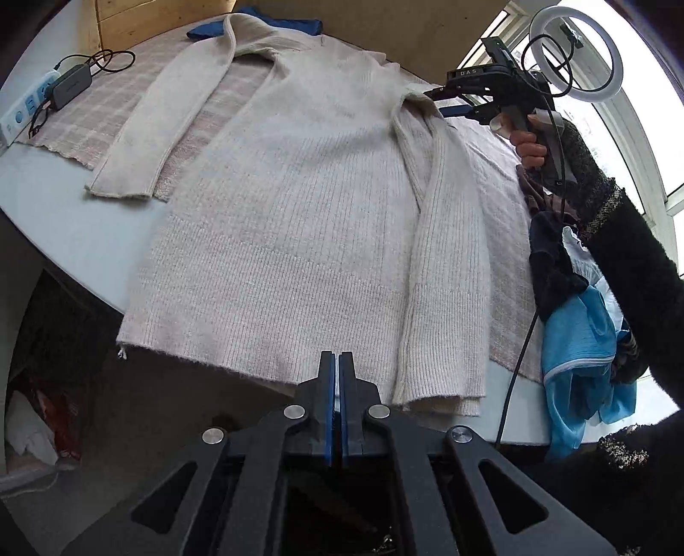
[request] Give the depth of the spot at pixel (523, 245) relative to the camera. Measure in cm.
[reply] Around 31.7 cm.
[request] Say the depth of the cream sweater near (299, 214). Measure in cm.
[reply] 18.4 cm from the camera.
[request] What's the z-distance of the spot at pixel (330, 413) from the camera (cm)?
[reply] The depth is 7.7 cm.
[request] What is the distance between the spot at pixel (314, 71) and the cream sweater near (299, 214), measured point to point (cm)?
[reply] It comes to 25.3 cm.
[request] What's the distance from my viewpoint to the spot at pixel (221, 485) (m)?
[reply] 0.049 m from the camera.
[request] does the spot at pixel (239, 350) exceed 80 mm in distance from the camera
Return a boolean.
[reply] True
